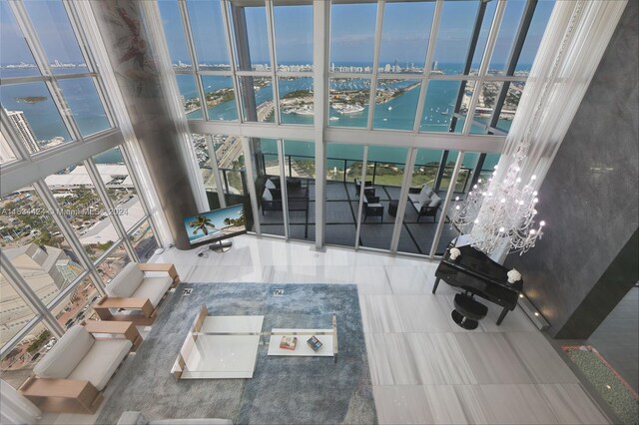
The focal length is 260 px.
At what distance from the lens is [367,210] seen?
662 centimetres

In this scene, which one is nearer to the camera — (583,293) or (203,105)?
(583,293)

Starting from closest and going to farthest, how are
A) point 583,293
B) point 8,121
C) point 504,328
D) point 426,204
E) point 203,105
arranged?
point 8,121 → point 583,293 → point 504,328 → point 203,105 → point 426,204

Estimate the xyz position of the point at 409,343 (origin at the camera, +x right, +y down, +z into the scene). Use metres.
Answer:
(1.35, 1.97, 3.96)

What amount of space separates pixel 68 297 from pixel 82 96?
2990 millimetres

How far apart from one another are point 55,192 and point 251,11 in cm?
398

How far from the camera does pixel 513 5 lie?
3594mm

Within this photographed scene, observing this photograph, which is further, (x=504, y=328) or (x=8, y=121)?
(x=504, y=328)

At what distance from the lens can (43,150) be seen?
346 centimetres

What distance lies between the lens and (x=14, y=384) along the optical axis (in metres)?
3.29

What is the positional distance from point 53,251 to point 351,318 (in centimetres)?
440

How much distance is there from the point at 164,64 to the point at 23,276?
12.5ft

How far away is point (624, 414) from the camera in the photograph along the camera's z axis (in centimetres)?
314

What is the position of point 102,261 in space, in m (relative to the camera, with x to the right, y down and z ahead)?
(-3.66, 0.83, 4.45)

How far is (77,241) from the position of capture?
3.94 m

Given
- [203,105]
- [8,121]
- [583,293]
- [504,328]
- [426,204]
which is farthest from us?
[426,204]

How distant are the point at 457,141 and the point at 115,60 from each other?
5569mm

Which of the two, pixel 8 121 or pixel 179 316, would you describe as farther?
pixel 179 316

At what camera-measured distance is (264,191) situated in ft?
21.2

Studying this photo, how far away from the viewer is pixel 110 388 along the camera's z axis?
3463mm

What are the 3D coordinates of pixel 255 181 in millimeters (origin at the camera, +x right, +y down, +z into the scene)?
(-1435, -701, 5887)

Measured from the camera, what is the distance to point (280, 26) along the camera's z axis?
13.8 ft

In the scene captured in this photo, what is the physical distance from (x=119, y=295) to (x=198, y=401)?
84.2 inches
